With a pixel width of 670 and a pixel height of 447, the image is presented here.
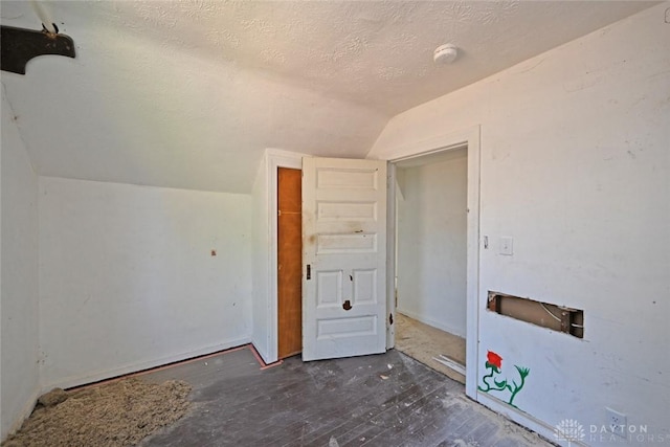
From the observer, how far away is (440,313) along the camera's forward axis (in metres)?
3.45

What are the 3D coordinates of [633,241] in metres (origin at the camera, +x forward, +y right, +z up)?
(1.37, 1.52, -0.09)

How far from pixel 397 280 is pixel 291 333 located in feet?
6.50

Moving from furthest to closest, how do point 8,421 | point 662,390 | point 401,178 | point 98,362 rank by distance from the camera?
point 401,178
point 98,362
point 8,421
point 662,390

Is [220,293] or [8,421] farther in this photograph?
[220,293]

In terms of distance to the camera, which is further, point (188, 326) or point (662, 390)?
point (188, 326)

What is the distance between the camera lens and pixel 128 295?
2387mm

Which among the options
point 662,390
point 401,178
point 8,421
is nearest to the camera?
point 662,390

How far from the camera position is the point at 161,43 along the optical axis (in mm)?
1521

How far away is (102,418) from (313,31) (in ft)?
9.01

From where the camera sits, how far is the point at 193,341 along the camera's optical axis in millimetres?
2686

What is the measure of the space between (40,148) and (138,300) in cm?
138

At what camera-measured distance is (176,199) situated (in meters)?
2.60

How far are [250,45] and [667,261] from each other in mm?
2408

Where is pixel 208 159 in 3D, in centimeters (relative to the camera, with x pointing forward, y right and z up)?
(243, -114, 58)

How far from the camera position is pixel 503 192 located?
1.86 metres

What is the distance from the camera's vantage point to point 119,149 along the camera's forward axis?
2076mm

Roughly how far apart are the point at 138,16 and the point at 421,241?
11.4 feet

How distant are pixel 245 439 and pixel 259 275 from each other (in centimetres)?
138

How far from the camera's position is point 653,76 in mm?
1308

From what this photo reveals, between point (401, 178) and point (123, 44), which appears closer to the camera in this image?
point (123, 44)

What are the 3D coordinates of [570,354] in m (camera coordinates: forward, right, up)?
(1.58, 1.38, -0.77)

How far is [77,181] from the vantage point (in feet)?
7.16
